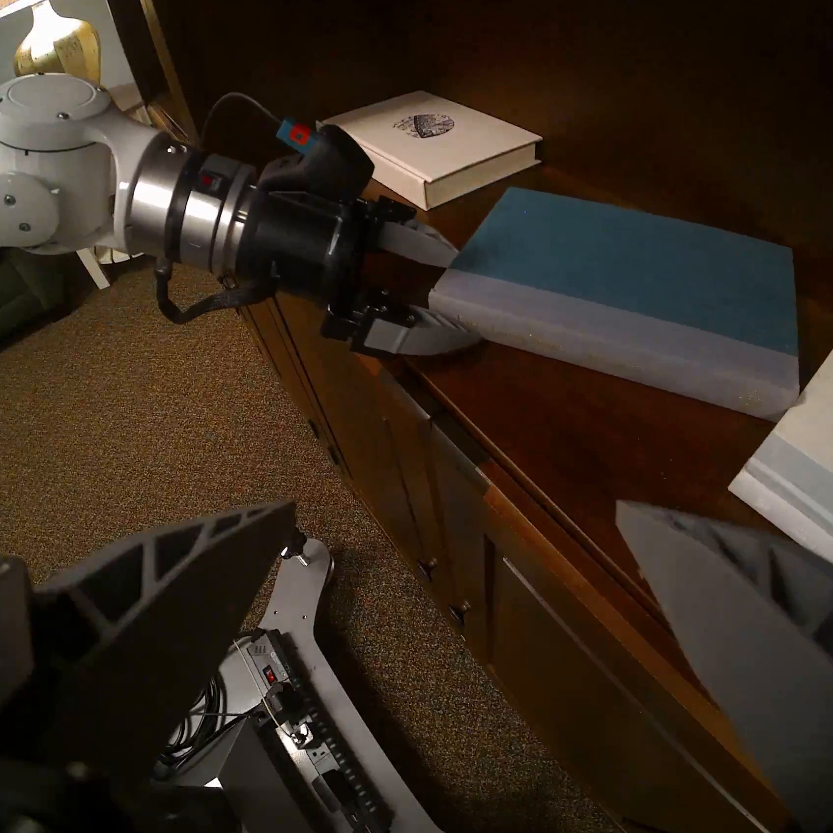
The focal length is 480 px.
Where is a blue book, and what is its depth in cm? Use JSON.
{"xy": [671, 304], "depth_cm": 31.2}
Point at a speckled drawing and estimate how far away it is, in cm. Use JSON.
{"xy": [426, 125], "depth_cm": 53.7}
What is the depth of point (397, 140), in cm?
51.2
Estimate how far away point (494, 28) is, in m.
0.471
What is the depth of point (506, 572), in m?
0.329
